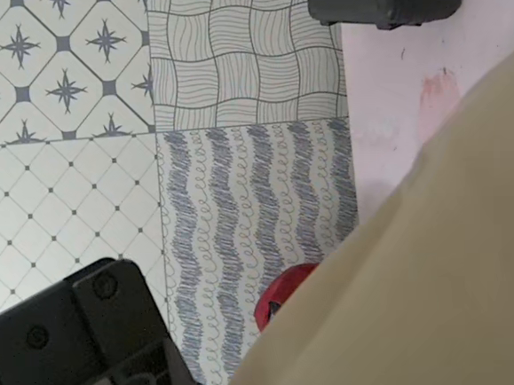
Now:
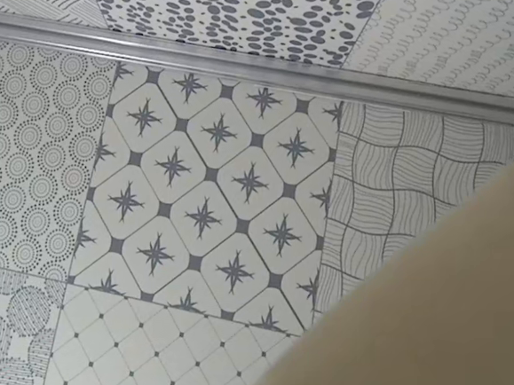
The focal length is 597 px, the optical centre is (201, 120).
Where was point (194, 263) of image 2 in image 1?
[22, 95]
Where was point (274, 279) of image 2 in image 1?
[108, 87]
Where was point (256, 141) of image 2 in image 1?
out of view
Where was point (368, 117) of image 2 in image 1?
out of view
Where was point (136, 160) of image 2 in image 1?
out of view
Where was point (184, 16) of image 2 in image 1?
out of view
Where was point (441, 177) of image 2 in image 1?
out of view
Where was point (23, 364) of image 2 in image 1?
out of view
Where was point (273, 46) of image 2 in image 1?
out of view
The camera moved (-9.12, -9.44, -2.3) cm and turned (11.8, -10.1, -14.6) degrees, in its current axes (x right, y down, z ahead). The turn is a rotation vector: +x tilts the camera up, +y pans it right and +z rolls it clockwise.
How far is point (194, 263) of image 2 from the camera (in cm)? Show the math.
Same point in image 1: (22, 95)
Lens distortion: small, but non-square pixels can throw off triangulation
Estimated depth ~ 82.2 cm
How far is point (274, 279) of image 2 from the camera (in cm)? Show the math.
Same point in image 1: (108, 87)
Lens distortion: small, but non-square pixels can throw off triangulation
Estimated depth ~ 81.4 cm
